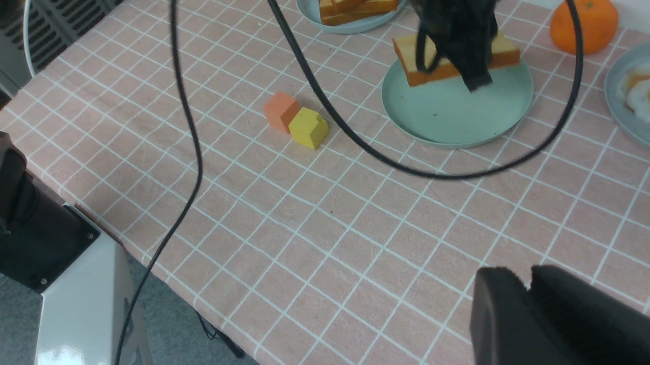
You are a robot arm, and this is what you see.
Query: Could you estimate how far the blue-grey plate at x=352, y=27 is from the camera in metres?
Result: approx. 0.702m
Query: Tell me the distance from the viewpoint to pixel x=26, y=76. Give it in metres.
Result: approx. 0.925m
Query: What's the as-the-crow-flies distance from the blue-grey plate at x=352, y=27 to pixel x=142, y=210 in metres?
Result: approx. 0.403m
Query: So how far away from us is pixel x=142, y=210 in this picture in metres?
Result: approx. 0.609m
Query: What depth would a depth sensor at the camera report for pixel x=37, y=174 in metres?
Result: approx. 0.685m
